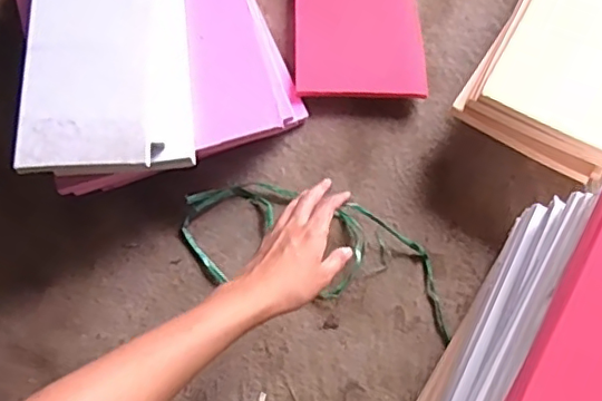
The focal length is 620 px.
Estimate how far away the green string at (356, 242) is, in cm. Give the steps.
Opposite edges: (179, 229), (438, 296)
True size: about 27.4 cm
Apparent size = sqrt((438 - 179)^2 + (296 - 229)^2) = 268 px
Depth = focal length * true size / apparent size = 620 * 27.4 / 268 = 63.4 cm
